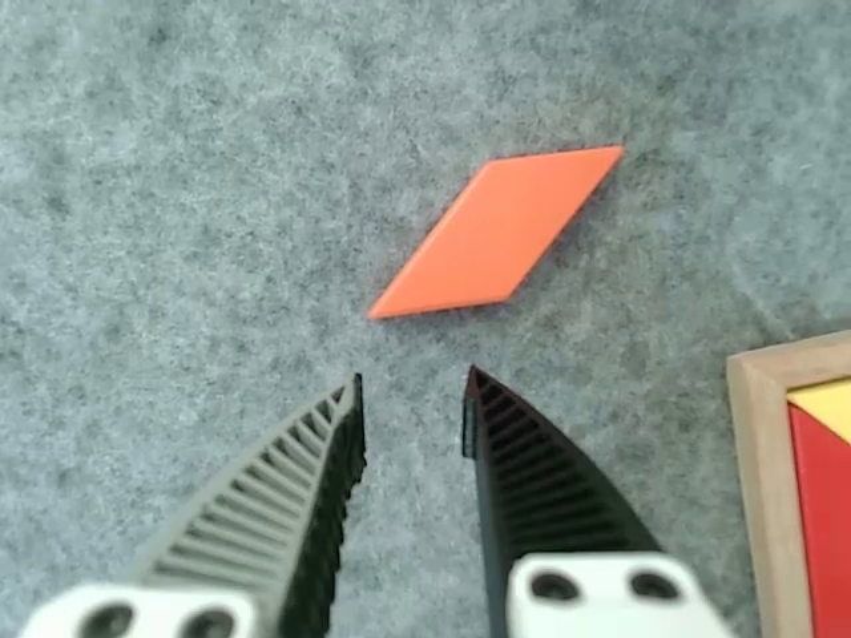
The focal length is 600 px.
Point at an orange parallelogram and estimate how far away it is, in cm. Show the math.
Pixel: (495, 233)
Edge pixels: (455, 200), (535, 263)
Size in the image = √((535 - 455)² + (263 - 200)²) = 102 px
True size ≈ 2.6 cm
Distance from the camera = focal length × true size / size in the image = 600 × 2.6 / 102 = 15.3 cm
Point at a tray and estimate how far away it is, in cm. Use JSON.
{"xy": [754, 452], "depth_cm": 16.2}
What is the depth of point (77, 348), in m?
0.154
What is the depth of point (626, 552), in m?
0.083
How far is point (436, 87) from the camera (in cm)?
15.4
